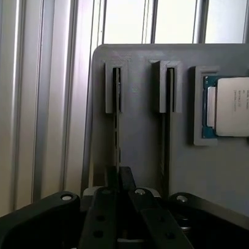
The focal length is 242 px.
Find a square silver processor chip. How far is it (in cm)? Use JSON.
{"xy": [238, 105], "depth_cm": 17.0}
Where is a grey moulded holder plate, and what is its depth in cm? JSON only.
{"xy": [142, 139], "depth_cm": 18.5}
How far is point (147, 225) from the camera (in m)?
0.079
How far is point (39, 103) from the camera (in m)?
0.192
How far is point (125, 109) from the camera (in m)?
0.184
